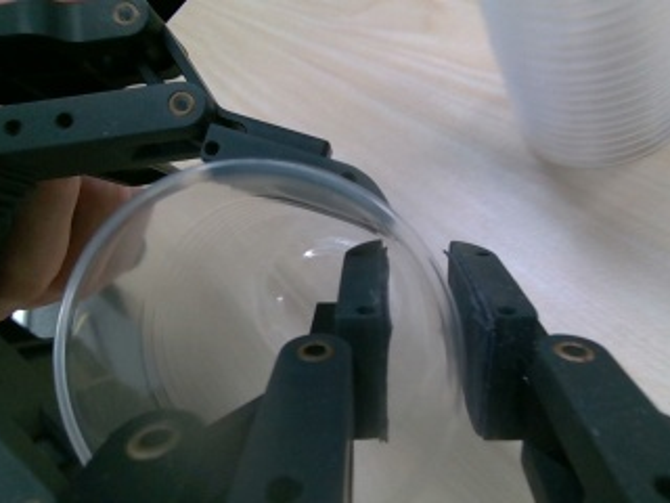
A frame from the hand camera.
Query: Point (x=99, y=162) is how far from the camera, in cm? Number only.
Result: 9.9
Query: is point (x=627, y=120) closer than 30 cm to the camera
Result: yep
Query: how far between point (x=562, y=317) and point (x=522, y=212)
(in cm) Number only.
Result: 4.6
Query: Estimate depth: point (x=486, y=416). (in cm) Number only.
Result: 7.4
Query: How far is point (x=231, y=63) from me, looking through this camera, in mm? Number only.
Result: 352
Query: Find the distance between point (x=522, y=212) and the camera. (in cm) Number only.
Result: 17.9
